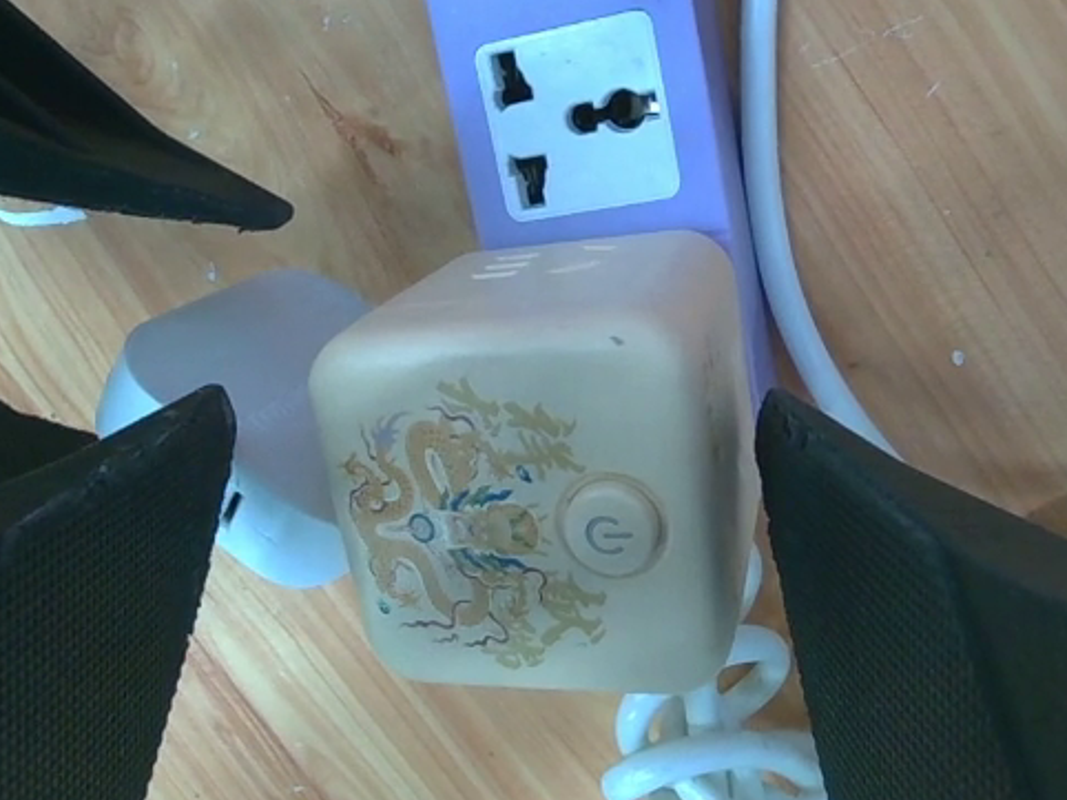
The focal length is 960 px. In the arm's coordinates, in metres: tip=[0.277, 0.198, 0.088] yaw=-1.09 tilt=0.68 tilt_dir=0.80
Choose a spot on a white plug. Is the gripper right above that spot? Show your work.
White plug: pixel (242, 342)
Where the gripper would land: (491, 408)
Offset right in the picture ≈ -0.050 m
Offset up in the picture ≈ 0.004 m
Picture right, in the arm's axes = (cos(yaw), sin(yaw)) = (cos(-1.09), sin(-1.09)) = (0.462, -0.887)
Picture up, in the arm's axes = (-sin(yaw), cos(yaw)) = (0.887, 0.462)
Move = offset right × picture right + offset up × picture up = -0.050 × (0.462, -0.887) + 0.004 × (0.887, 0.462) = (-0.020, 0.046) m
New position = tip + move = (0.277, 0.198) + (-0.020, 0.046) = (0.257, 0.244) m
Distance to move = √((-0.020)² + 0.046²) = 0.050 m
Lined up (within 0.02 m)? 0.050 ≥ 0.02, so no
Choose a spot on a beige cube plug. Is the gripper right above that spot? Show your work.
Beige cube plug: pixel (534, 400)
Where the gripper would land: (491, 408)
Offset right in the picture ≈ 0.013 m
Offset up in the picture ≈ 0.009 m
Picture right, in the arm's axes = (cos(yaw), sin(yaw)) = (cos(-1.09), sin(-1.09)) = (0.462, -0.887)
Picture up, in the arm's axes = (-sin(yaw), cos(yaw)) = (0.887, 0.462)
Move = offset right × picture right + offset up × picture up = 0.013 × (0.462, -0.887) + 0.009 × (0.887, 0.462) = (0.014, -0.007) m
New position = tip + move = (0.277, 0.198) + (0.014, -0.007) = (0.291, 0.191) m
Distance to move = √(0.014² + (-0.007)²) = 0.016 m
Lined up (within 0.02 m)? 0.016 < 0.02, so yes
